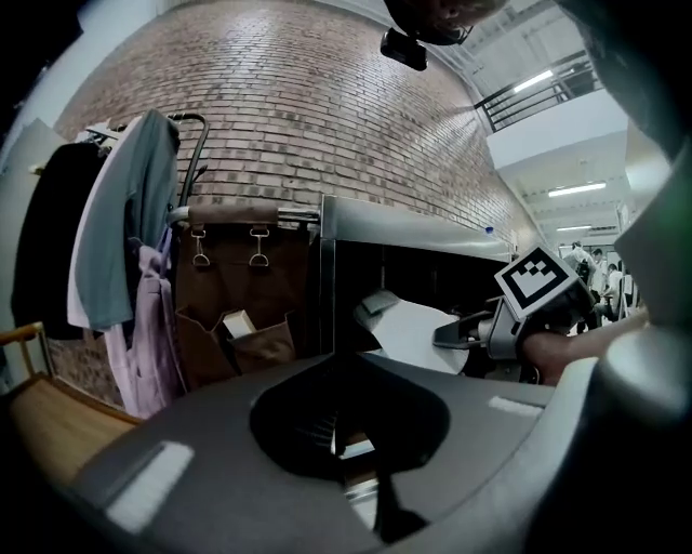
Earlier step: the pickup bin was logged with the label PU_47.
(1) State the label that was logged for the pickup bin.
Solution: PU_47
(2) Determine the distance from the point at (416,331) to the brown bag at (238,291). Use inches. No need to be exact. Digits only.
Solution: 12
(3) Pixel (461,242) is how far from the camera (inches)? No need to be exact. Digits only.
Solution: 15
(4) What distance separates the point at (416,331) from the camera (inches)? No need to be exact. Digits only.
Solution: 10
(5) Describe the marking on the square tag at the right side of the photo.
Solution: It has a black-and-white blocky pattern with a thick black border, like a fiducial marker.
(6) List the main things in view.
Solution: There are hanging clothes, a brown fabric bag with pockets, a brick wall, a wooden piece of furniture, a gripper with a square tag, and ceiling lights.
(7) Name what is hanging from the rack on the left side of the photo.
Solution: Clothes
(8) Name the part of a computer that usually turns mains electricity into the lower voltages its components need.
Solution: The power supply unit
